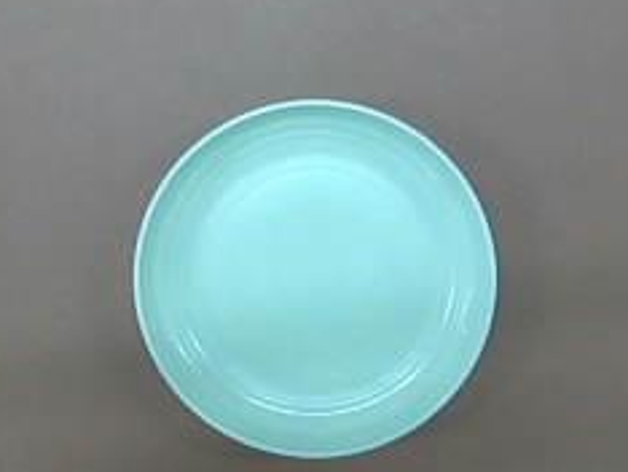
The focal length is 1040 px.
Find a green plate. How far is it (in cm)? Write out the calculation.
Pixel: (315, 266)
Edge pixels: (135, 278), (495, 278)
Apparent span = 495 − 135 = 360 px
Real span ≈ 19.6 cm
Depth = focal length × real span / apparent span = 1040 × 19.6 / 360 = 56.6 cm
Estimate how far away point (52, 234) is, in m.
0.594
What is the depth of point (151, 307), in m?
0.573
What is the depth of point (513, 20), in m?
0.580
